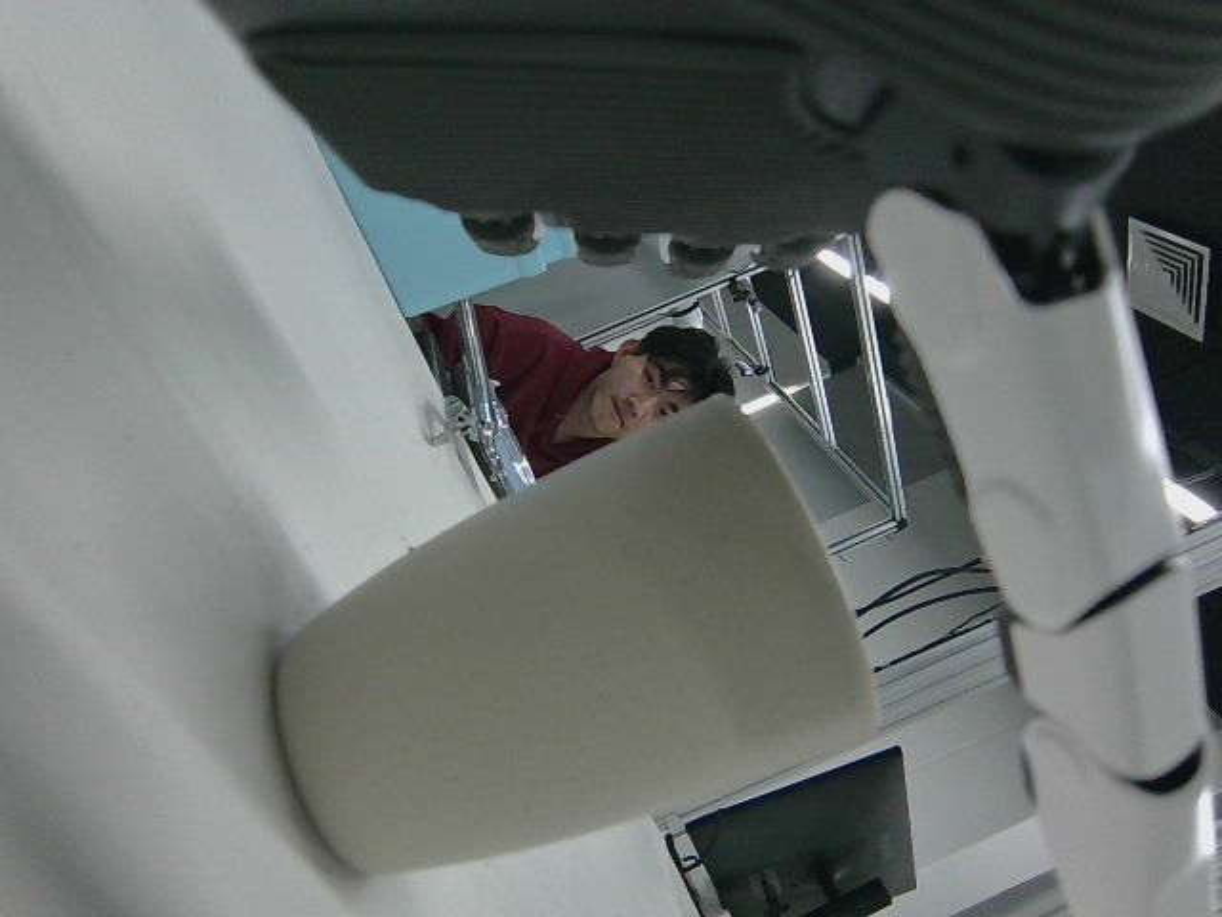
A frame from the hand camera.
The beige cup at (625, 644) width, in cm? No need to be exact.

Looks like 6cm.

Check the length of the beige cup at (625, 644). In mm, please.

Roughly 105mm at its longest.

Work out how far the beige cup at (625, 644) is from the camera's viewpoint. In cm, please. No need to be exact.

Roughly 15cm.

